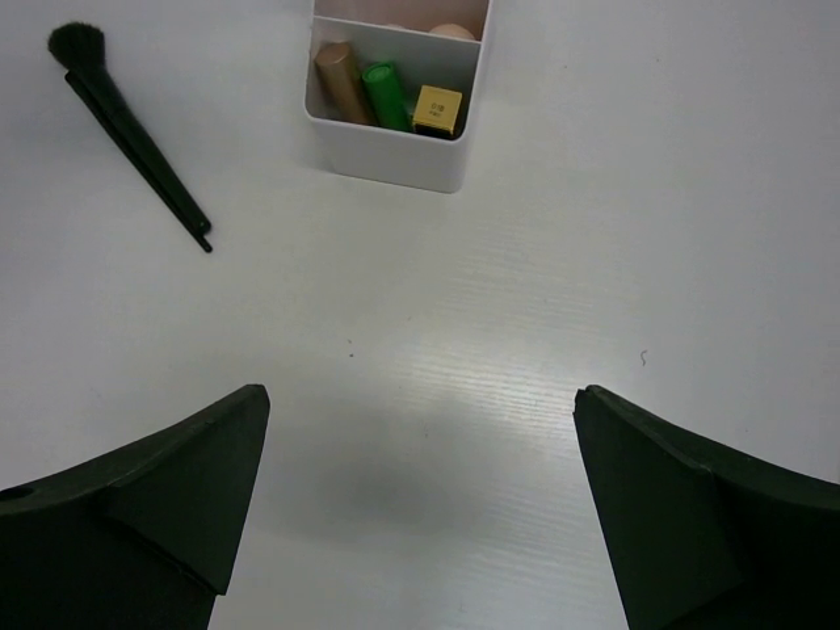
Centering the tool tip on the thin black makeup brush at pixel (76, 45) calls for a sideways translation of 10 inches left.
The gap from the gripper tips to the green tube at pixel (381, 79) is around 8 inches.
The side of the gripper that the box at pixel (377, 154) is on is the left.
